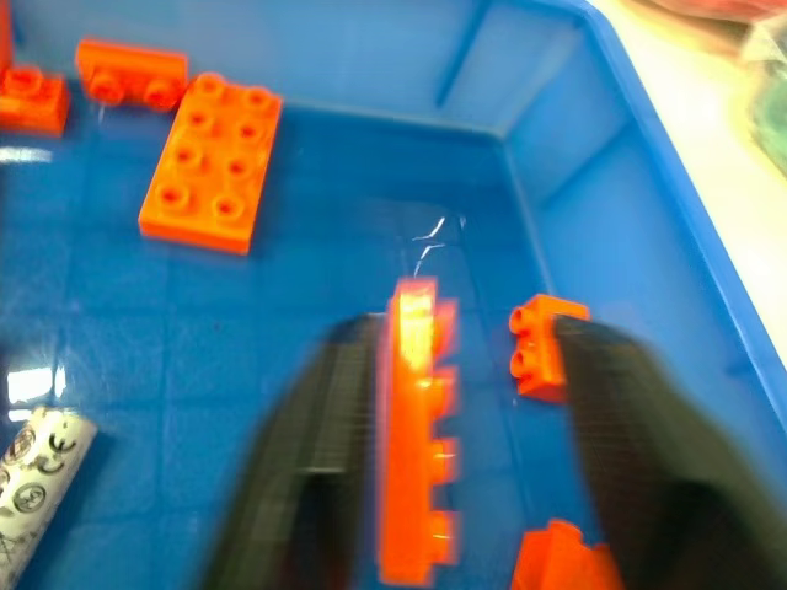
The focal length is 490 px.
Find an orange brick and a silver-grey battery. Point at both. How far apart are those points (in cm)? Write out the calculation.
Orange brick: pixel (203, 197), depth ≈ 15.9 cm
Silver-grey battery: pixel (42, 460), depth ≈ 11.1 cm
Offset in the image plane ≈ 7.3 cm
Depth offset = 15.9 − 11.1 = 4.8 cm
Total distance = √(offset in the image plane² + depth offset²) = √(7.3² + 4.8²) = 8.7 cm
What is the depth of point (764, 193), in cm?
28.4
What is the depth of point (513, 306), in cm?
18.9
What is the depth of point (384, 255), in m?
0.18
